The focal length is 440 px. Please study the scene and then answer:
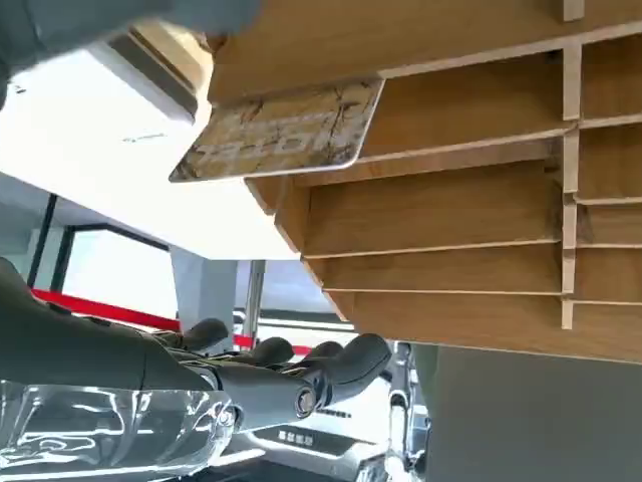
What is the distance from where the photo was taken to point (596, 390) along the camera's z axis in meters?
0.29

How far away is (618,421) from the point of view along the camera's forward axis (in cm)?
28.5

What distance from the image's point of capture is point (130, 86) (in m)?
0.23

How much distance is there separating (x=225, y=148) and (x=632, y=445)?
306mm

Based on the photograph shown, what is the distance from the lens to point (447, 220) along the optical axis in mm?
173

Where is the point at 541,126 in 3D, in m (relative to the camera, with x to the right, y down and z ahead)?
(0.059, -0.031, 0.123)

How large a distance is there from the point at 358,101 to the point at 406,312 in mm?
136

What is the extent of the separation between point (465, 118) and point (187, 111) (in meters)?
0.18

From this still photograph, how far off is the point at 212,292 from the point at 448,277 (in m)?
1.45

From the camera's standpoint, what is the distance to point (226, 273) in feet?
5.32

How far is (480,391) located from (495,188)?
0.20 m

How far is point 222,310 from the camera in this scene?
5.225 ft

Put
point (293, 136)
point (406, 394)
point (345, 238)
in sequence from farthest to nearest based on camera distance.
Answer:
point (406, 394) → point (345, 238) → point (293, 136)

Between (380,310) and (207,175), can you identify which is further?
(380,310)

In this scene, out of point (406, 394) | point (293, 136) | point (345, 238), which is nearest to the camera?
point (293, 136)

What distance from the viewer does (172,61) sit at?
0.25 metres

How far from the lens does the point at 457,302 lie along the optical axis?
0.22 meters

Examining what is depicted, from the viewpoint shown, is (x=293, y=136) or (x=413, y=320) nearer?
(x=293, y=136)

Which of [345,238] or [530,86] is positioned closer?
[530,86]

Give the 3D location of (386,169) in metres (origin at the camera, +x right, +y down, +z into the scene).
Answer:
(0.025, -0.028, 0.175)

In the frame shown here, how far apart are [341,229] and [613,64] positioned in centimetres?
10.8

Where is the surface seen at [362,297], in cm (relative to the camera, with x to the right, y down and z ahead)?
(2.2, 3.0, 23.6)

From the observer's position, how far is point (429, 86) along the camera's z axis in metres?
0.14
